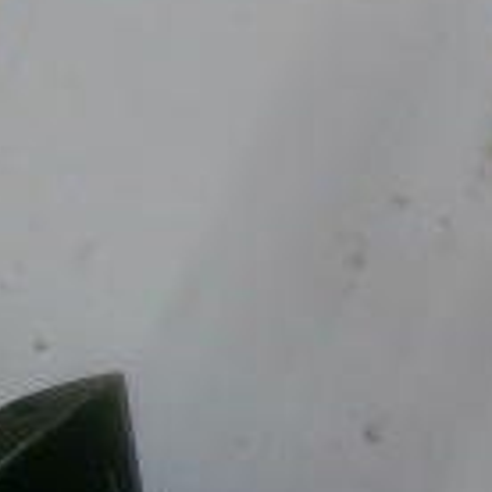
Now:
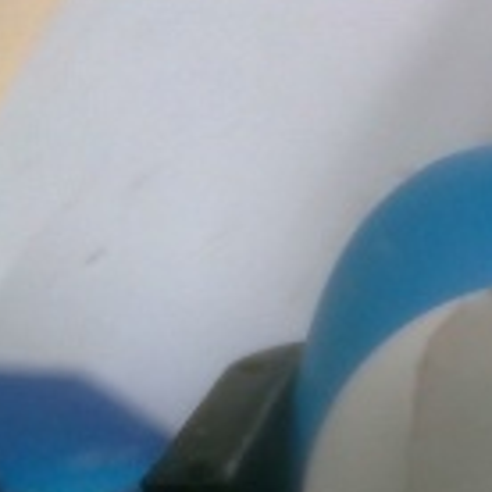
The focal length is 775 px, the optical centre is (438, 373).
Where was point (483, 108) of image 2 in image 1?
[476, 114]
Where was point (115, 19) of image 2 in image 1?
[35, 66]
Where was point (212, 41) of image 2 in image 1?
[150, 77]
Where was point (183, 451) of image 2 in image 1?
on the gripper
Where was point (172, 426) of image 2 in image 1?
out of view
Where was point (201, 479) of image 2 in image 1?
on the gripper
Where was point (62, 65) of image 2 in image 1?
out of view
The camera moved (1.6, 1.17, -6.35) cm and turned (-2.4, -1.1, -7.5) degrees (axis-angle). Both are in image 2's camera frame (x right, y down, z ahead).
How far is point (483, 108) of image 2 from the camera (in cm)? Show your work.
Same point in image 1: (476, 114)
Lens distortion: small
Corrected for the turn = (476, 114) rotated by (2.4, 1.1, 7.5) degrees = (528, 85)
Parallax in x = 528 - 483 = 45 px
Pixels from centre = 528 - 438 = 90 px
Depth = (focal length * move right - pixels from centre * move ahead) / parallax = (775 * 1.6 - 90 * (-6.35)) / 45 = (1240 - (-571.5)) / 45 = 1811.5 / 45 = 40.3 cm
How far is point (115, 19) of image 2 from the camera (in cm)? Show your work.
Same point in image 1: (35, 66)
Lens distortion: too large to triangulate
Estimated depth: about 41.3 cm
